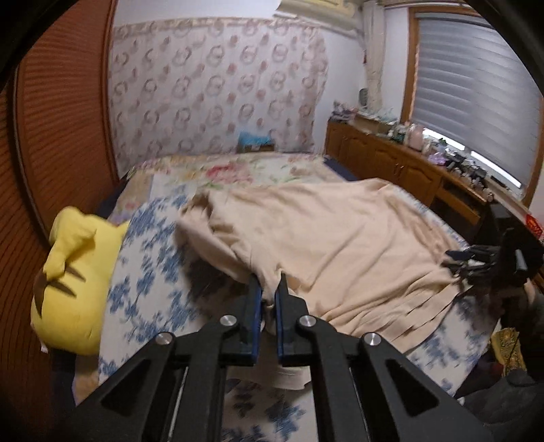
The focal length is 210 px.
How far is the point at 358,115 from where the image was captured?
1.682 meters

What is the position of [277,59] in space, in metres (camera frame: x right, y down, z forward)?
(0.077, -1.655, 1.595)

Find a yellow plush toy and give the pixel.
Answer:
(71, 272)

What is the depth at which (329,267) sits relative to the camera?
262mm

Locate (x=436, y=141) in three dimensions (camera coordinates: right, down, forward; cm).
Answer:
(141.3, -72.1, 125.4)

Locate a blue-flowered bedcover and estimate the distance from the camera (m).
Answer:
(146, 272), 0.234 m

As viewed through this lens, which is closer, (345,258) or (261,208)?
(345,258)

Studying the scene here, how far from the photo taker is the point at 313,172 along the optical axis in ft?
4.231

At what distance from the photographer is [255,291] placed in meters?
0.099

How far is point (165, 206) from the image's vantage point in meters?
0.363

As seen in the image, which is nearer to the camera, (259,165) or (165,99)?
(259,165)

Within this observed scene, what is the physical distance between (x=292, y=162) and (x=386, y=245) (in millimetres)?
1223

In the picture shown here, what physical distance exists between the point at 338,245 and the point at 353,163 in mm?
1900

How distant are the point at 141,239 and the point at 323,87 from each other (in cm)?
234.9

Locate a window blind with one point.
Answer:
[476,85]

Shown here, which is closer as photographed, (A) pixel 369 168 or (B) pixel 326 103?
(A) pixel 369 168

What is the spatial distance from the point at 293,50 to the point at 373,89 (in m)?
0.932

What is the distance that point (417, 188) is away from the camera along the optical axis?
1250 mm

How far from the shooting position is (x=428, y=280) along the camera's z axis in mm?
231

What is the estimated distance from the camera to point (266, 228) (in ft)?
1.026

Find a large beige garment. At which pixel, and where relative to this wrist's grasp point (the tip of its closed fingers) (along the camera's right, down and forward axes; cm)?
(340, 245), offset (10.2, -0.7, 16.1)
